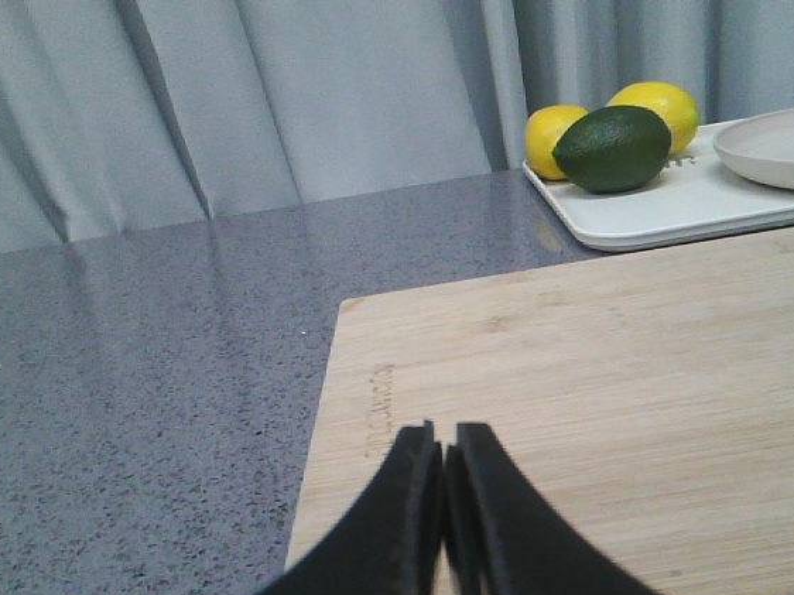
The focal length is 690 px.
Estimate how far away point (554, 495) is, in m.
0.208
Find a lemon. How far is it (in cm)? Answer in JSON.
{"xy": [666, 99], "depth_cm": 57.7}
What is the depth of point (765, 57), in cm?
68.2
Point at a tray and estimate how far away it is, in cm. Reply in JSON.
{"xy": [698, 201], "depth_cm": 49.0}
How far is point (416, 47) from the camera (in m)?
0.627
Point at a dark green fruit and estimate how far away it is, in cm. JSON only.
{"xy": [613, 151], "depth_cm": 50.4}
